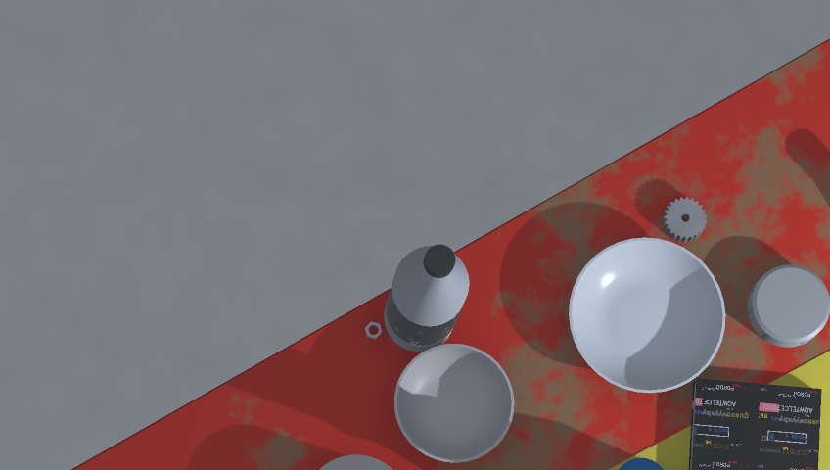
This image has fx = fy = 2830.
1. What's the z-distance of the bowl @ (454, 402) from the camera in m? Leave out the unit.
3.01
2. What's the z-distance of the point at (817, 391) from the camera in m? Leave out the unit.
3.02
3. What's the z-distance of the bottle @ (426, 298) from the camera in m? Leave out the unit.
2.81
